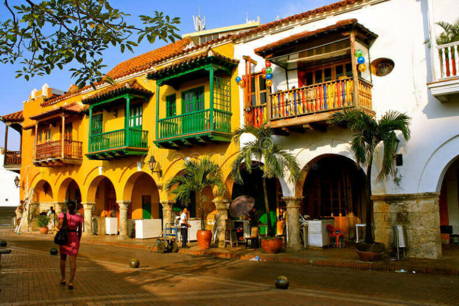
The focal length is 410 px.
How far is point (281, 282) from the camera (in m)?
8.070
